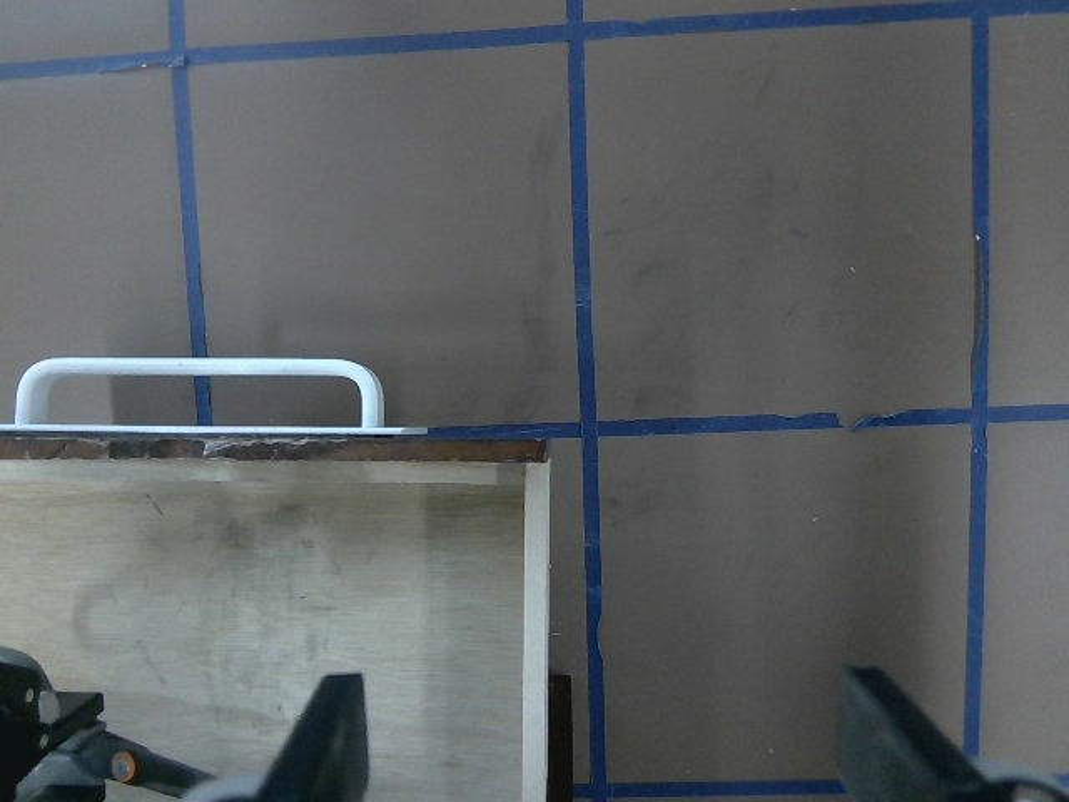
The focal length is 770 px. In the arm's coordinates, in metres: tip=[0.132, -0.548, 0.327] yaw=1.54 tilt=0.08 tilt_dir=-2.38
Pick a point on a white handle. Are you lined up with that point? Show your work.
White handle: pixel (35, 385)
Spot straight below the gripper: (587, 473)
Gap right in the image ≈ -0.251 m
Gap up in the image ≈ 0.061 m
Image right, in the arm's axes = (cos(yaw), sin(yaw)) = (cos(1.54), sin(1.54)) = (0.031, 1.000)
Image up, in the arm's axes = (-sin(yaw), cos(yaw)) = (-1.000, 0.031)
Move = gap right × image right + gap up × image up = -0.251 × (0.031, 1.000) + 0.061 × (-1.000, 0.031) = (-0.069, -0.249) m
Goal = tip + move = (0.132, -0.548) + (-0.069, -0.249) = (0.063, -0.797) m
Distance to move = √((-0.069)² + (-0.249)²) = 0.258 m
Lined up (within 0.02 m)? 0.258 ≥ 0.02, so no
